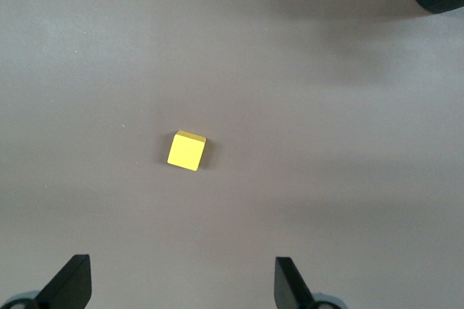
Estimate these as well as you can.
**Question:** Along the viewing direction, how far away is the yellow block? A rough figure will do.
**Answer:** 50 cm.

